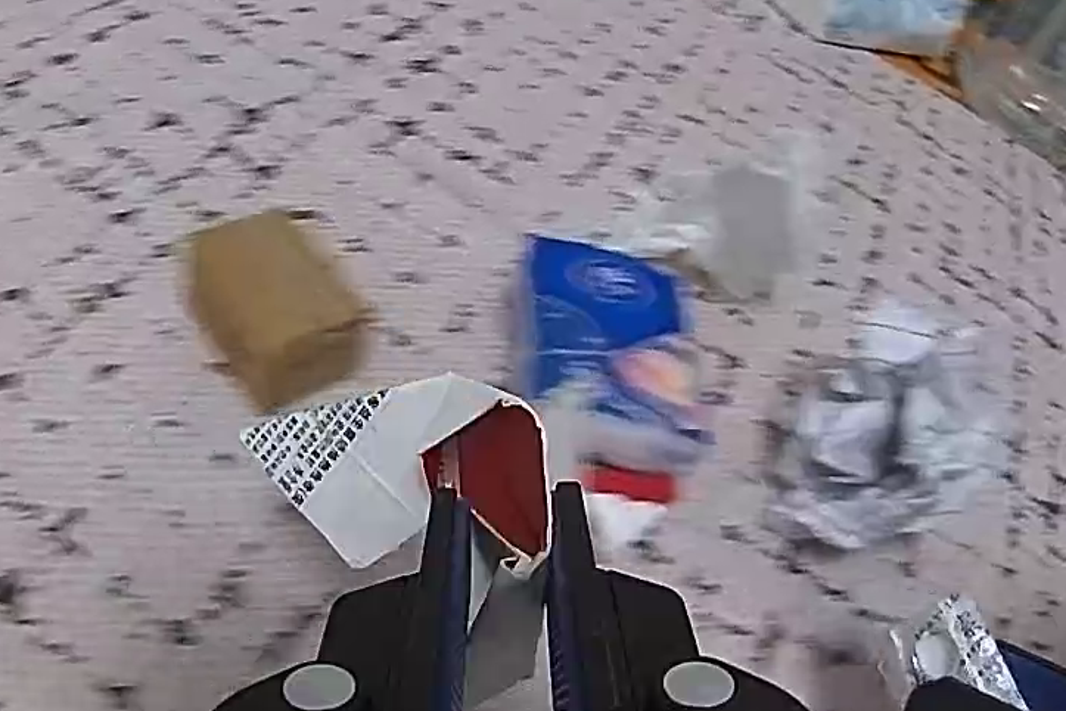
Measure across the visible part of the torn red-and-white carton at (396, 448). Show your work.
Actual span: about 2.4 cm
Edges: (395, 386), (398, 544)
Span in pixels = sqrt((398 - 395)^2 + (544 - 386)^2) = 158 px
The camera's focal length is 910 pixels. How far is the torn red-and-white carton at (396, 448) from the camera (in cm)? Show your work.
Depth = focal length * actual span / span in pixels = 910 * 2.4 / 158 = 13.8 cm
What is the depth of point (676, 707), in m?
0.075
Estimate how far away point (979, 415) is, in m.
0.229
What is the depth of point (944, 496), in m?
0.230
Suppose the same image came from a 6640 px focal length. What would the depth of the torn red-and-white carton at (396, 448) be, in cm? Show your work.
Depth = focal length * actual span / span in pixels = 6640 * 2.4 / 158 = 100.9 cm
